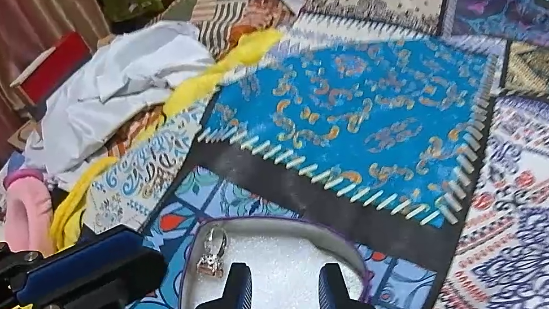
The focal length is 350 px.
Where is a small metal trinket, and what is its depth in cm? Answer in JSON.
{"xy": [210, 263], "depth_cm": 18.8}
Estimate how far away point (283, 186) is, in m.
0.24
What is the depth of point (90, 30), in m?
1.42
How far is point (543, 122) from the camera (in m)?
0.21
